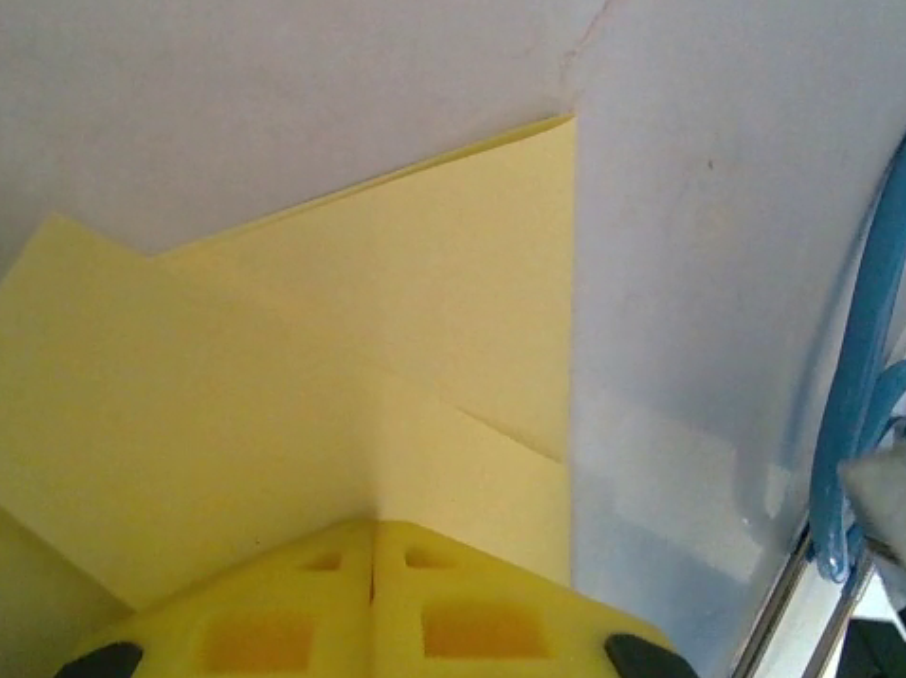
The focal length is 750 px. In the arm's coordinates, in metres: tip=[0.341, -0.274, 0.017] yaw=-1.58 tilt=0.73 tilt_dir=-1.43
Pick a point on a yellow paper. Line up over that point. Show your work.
Yellow paper: at (436, 269)
Spot straight below the gripper: (363, 553)
Error right in the image ≈ 0.012 m
Error up in the image ≈ 0.036 m
Image right, in the arm's axes = (cos(yaw), sin(yaw)) = (cos(-1.58), sin(-1.58)) = (-0.009, -1.000)
Image up, in the arm's axes = (-sin(yaw), cos(yaw)) = (1.000, -0.009)
Move = error right × image right + error up × image up = 0.012 × (-0.009, -1.000) + 0.036 × (1.000, -0.009) = (0.036, -0.012) m
New position = tip + move = (0.341, -0.274) + (0.036, -0.012) = (0.377, -0.286) m
Length of the move = √(0.036² + (-0.012)²) = 0.038 m
Lined up already (within 0.02 m)? 0.038 ≥ 0.02, so no
